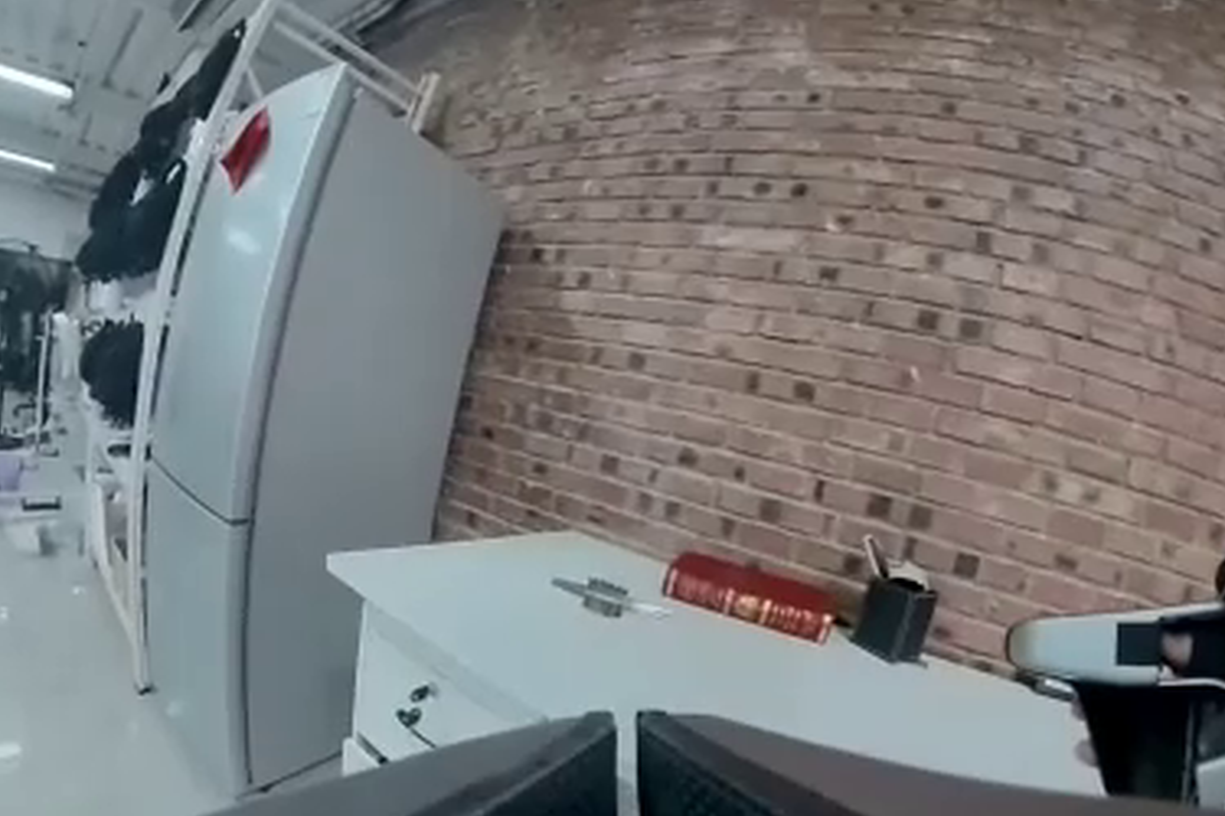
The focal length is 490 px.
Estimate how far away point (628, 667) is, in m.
0.520
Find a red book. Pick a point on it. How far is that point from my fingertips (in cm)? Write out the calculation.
Where the fingertips would meet: at (647, 705), depth: about 11.0 cm
Red book: at (697, 579), depth: about 76.8 cm
Ahead = object depth - fingertip depth = 76.8 - 11.0 = 65.8 cm
Right of the fingertips: about 12.5 cm
Down from the fingertips: about 10.6 cm
Distance = sqrt(ahead^2 + right^2 + down^2) = sqrt(65.8^2 + 12.5^2 + 10.6^2) = 67.8 cm
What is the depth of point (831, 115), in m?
0.848
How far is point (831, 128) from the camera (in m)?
0.848
